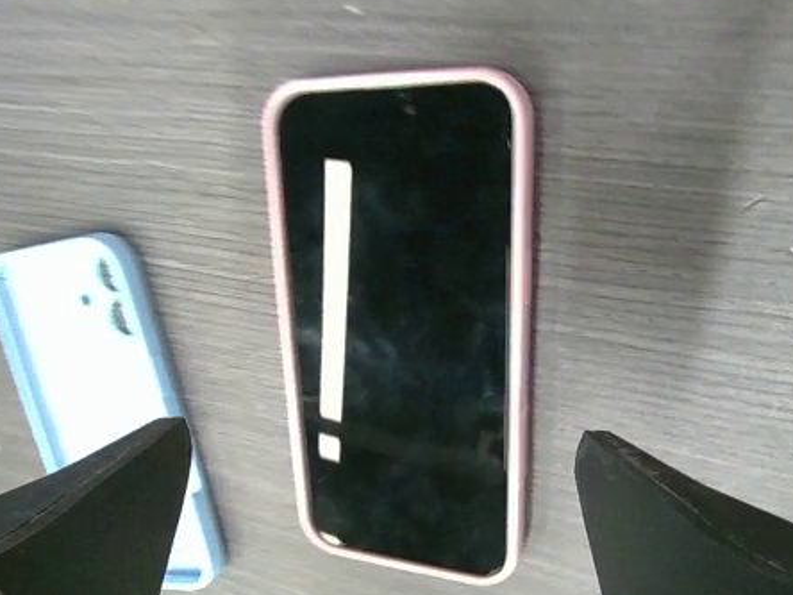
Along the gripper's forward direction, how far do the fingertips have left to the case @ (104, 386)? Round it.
9 cm

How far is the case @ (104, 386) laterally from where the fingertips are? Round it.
12 cm to the left

